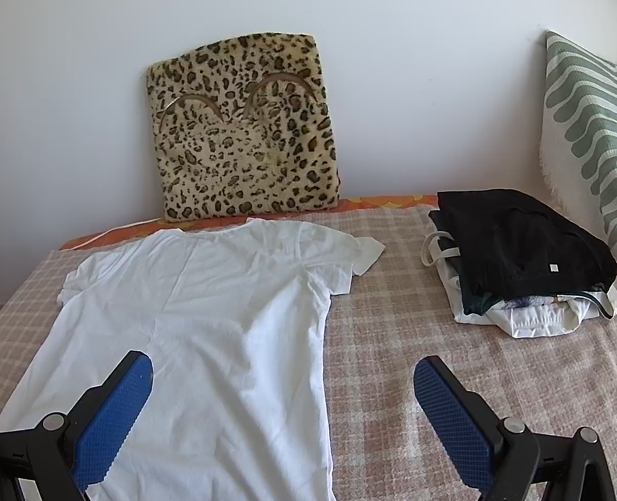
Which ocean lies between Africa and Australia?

The Indian Ocean lies between Africa and Australia.

Based on this photo, what's the distance between the checked bedspread located at (459, 363) and pixel (449, 393)?

From the checked bedspread located at (459, 363) to pixel (449, 393) it is 8.7 inches.

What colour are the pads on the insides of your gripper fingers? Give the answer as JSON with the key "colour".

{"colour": "blue"}

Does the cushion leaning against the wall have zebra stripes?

No, leopard spots.

What depth does the camera see the checked bedspread located at (459, 363) at?

The distance from the camera to the checked bedspread located at (459, 363) is 10.4 inches.

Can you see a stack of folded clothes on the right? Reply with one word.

Yes

